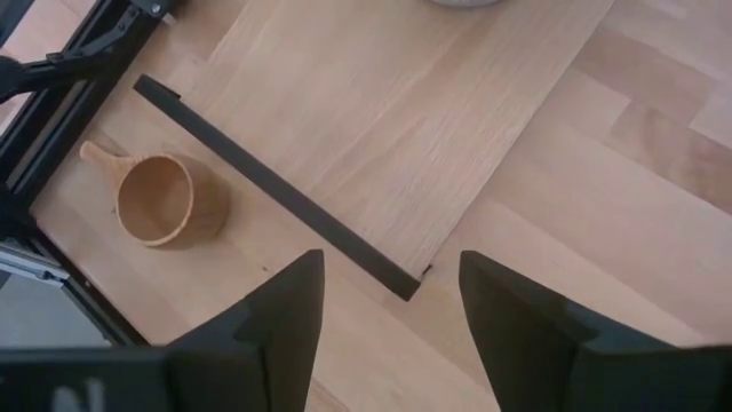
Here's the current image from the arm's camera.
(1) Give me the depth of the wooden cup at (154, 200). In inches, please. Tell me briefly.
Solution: Maybe 15.1 inches.
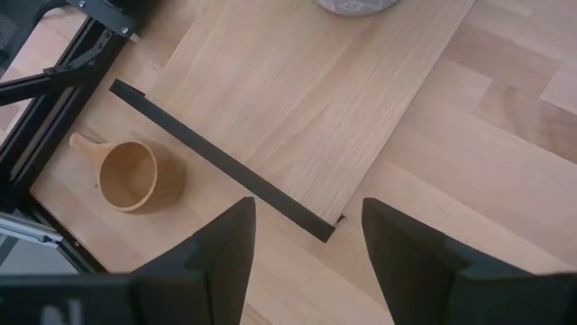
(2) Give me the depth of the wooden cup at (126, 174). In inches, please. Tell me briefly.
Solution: Maybe 15.3 inches.
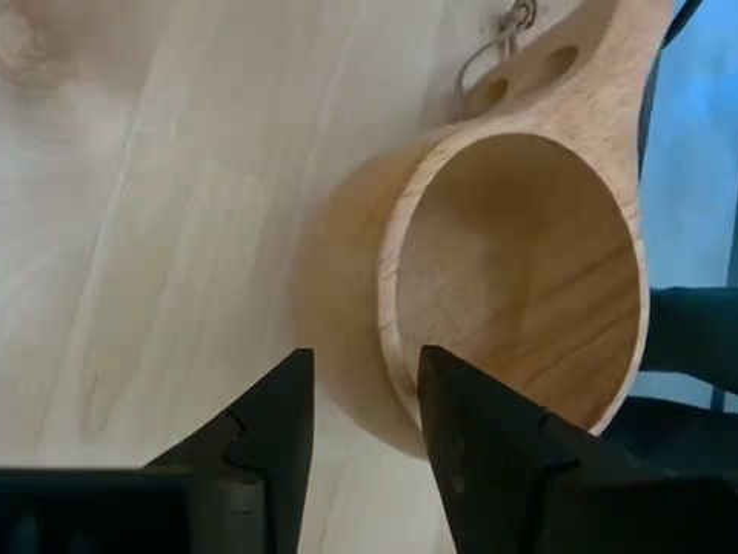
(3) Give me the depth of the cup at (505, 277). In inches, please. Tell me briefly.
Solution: Maybe 6.5 inches.
